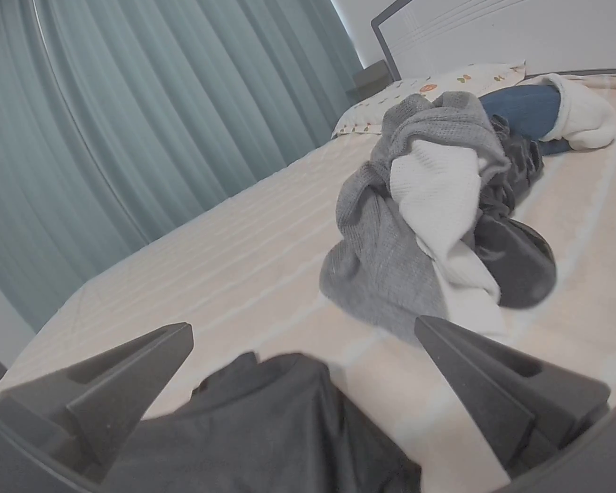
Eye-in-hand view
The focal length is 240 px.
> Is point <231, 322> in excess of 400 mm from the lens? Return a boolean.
false
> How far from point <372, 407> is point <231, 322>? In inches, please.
8.1
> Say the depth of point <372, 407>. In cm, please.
15.8
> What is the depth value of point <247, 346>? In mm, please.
260
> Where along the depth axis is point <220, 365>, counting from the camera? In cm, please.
25.5
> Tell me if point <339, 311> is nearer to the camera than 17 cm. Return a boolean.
false
